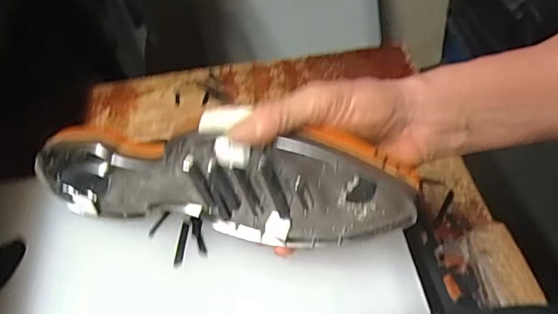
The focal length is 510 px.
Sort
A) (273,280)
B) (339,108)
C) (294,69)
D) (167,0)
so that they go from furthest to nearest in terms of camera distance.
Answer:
(167,0) → (294,69) → (273,280) → (339,108)

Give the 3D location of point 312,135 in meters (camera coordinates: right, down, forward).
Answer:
(0.020, -0.013, 0.303)

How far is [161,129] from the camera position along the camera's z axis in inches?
22.21

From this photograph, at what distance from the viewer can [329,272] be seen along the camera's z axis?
39.4 cm

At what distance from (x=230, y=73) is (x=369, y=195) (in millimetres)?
354

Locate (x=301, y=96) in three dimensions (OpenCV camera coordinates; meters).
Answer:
(0.013, -0.035, 0.297)

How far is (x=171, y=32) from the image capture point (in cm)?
201.9

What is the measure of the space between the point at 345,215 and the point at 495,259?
0.150m

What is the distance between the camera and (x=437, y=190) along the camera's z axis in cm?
47.6

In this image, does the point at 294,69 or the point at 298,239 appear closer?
the point at 298,239

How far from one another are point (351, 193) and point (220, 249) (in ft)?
0.446

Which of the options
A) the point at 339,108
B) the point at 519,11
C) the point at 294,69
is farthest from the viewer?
the point at 519,11

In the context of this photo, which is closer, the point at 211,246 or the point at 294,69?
the point at 211,246

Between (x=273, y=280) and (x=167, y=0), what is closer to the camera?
(x=273, y=280)

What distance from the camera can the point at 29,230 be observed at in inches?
17.02

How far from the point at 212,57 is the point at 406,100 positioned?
71.88 inches

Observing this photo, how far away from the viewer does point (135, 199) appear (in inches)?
15.83

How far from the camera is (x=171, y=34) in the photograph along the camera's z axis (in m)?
2.033

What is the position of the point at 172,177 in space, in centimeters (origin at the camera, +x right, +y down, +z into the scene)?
(-7.6, 1.4, 36.6)

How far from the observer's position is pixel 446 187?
18.70 inches

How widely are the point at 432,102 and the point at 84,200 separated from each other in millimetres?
288

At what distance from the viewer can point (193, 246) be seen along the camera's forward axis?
40.5cm

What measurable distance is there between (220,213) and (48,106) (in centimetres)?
57.9
